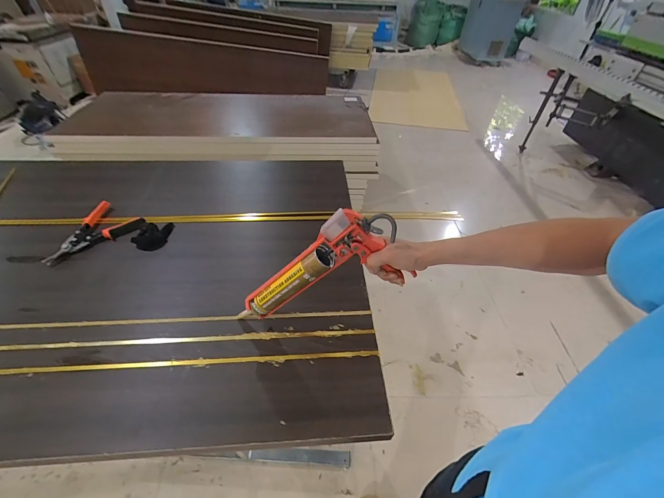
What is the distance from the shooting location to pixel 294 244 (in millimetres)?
845

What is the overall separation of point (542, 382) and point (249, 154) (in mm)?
2115

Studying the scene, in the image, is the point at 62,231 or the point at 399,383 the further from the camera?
the point at 399,383

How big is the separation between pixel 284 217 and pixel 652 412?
842mm

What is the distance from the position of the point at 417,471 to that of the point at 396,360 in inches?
17.70

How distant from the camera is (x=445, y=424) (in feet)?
4.246

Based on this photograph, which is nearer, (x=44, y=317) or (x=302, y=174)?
(x=44, y=317)

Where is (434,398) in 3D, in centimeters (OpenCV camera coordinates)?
(48.2, 70.3, 137.5)

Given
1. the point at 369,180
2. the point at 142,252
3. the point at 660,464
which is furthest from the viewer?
the point at 369,180

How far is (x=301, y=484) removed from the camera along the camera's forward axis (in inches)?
44.48

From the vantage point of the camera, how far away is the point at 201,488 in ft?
3.653

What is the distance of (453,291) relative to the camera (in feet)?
6.211

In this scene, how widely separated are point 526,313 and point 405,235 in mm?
1015

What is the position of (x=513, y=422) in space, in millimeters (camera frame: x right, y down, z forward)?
(804, 769, 1299)

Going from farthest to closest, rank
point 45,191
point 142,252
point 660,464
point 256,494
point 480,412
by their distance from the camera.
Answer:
point 480,412
point 256,494
point 45,191
point 142,252
point 660,464

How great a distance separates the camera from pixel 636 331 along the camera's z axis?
248 millimetres

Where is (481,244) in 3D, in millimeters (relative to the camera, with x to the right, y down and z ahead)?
(236, -7, 461)

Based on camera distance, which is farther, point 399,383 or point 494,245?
point 399,383

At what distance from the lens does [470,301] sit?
1890 mm

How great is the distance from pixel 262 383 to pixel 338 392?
5.82 inches

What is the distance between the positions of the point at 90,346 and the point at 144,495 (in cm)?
89.2

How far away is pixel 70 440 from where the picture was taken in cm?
49.1

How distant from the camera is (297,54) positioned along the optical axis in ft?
7.836
